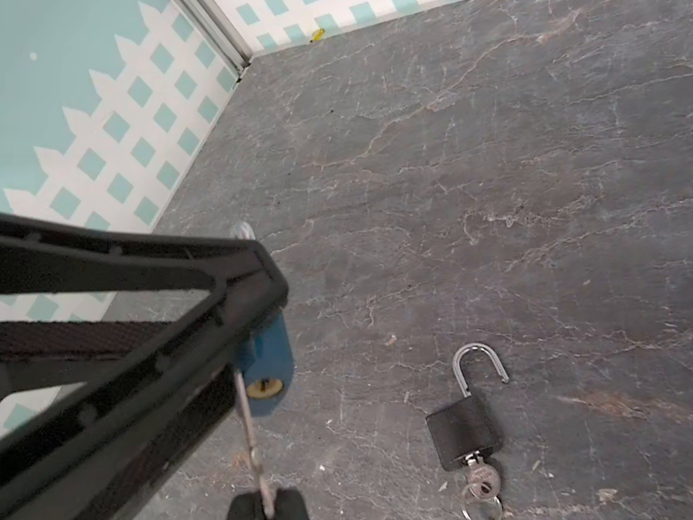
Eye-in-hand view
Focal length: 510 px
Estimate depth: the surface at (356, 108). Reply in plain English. The surface at (356, 108) sits 518 mm from the camera.
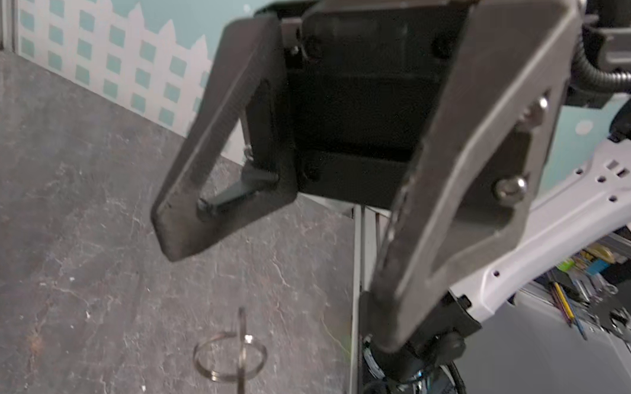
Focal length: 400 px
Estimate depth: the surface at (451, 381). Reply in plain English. The surface at (451, 381) sits 545 mm from the camera.
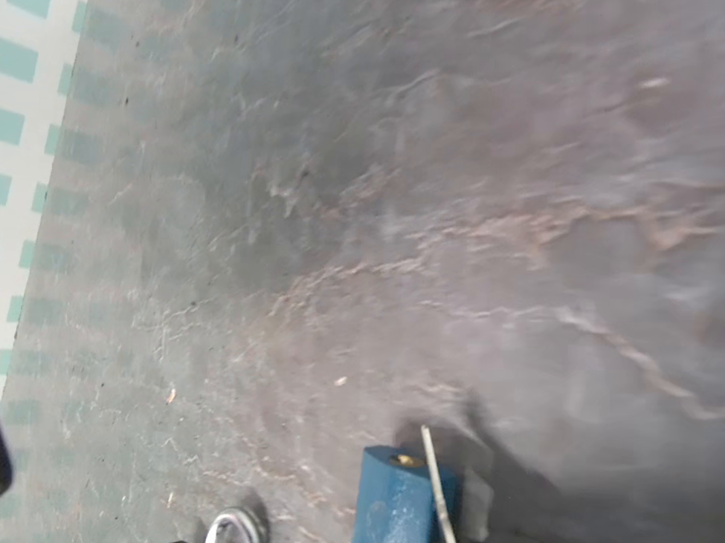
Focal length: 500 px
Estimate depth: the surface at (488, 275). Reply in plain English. The surface at (488, 275) sits 106 mm from the camera.
